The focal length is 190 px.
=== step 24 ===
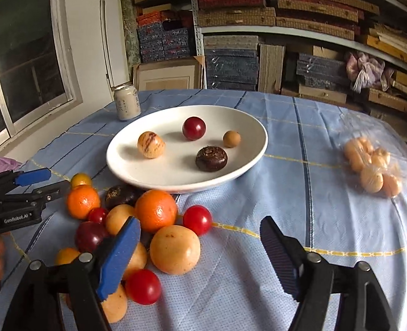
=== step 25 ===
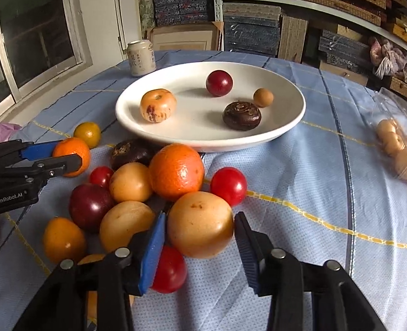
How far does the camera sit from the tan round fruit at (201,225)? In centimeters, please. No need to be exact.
Roughly 11 cm.
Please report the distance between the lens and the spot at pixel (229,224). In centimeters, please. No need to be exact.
The camera is 11 cm from the spot at pixel (229,224).
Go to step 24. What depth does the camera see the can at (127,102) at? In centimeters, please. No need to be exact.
Somewhere near 45 cm.
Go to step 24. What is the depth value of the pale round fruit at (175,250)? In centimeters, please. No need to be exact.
Roughly 14 cm.
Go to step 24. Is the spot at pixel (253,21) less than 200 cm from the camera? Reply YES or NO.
YES
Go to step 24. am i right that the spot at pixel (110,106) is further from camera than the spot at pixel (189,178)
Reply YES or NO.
YES
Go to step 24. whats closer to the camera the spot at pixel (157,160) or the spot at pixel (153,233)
The spot at pixel (153,233) is nearer the lens.
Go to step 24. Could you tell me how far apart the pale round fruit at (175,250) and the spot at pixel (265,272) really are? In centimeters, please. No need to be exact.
Approximately 8 cm.
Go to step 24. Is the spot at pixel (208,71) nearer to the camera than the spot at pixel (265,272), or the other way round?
That would be the spot at pixel (265,272).
